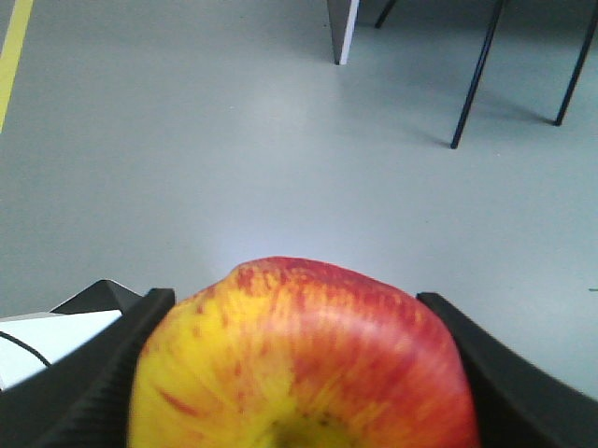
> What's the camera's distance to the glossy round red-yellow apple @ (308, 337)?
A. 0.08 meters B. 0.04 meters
A.
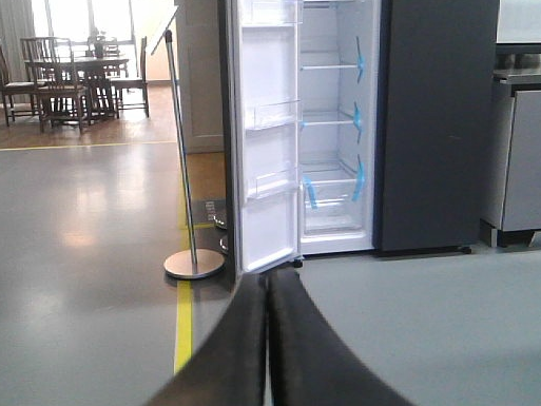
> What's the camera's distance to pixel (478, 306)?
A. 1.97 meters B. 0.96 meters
A.
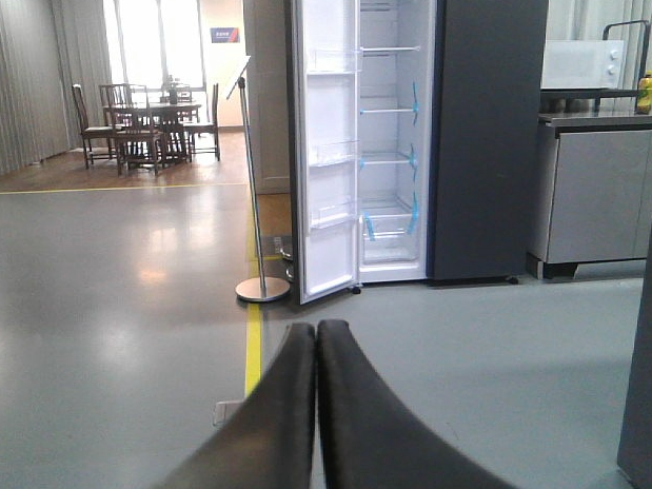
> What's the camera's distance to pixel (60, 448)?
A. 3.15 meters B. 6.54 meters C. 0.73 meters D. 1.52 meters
D.
